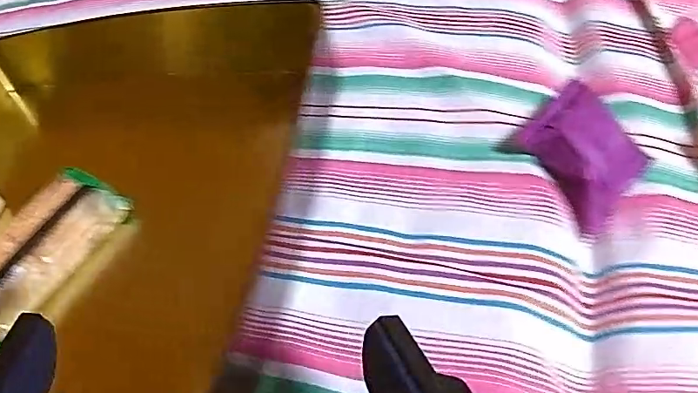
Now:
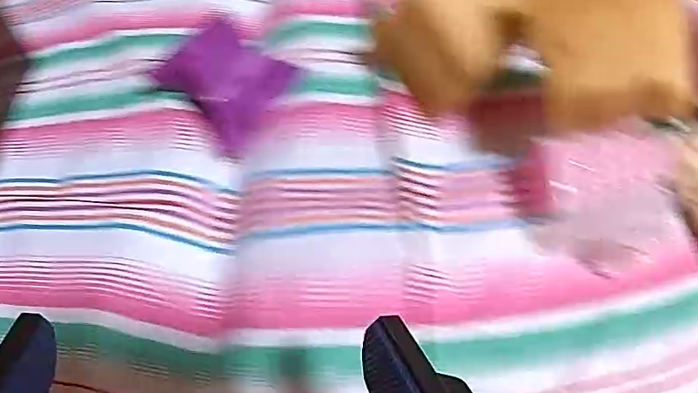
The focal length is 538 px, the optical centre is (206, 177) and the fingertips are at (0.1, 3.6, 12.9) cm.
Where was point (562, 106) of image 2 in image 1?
out of view
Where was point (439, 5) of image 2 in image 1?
out of view
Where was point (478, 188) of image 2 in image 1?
out of view
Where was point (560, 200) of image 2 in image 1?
out of view
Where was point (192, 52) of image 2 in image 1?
[570, 120]
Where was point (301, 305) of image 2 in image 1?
out of view
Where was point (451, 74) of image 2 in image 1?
out of view
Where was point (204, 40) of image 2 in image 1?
[576, 107]
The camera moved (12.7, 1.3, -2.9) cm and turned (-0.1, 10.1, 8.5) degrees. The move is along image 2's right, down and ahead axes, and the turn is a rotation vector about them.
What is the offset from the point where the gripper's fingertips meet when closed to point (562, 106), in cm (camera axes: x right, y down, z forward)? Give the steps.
Match in image 1: out of view, so can't triangulate
Estimated depth: about 16.1 cm
Right of the camera: about 12.8 cm
Down from the camera: about -2.6 cm
From the fingertips = (right, down, depth) - fingertips = (12.8, -2.6, 16.1) - (0.1, 3.6, 12.9) = (12.7, -6.2, 3.2) cm
Would closing now pinch that exact spot? no
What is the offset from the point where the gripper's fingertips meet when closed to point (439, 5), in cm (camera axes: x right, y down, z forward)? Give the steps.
Match in image 1: out of view, so can't triangulate
Estimated depth: about 20.2 cm
Right of the camera: about 9.8 cm
Down from the camera: about -7.2 cm
From the fingertips = (right, down, depth) - fingertips = (9.8, -7.2, 20.2) - (0.1, 3.6, 12.9) = (9.7, -10.8, 7.3) cm
Would closing now pinch that exact spot? no
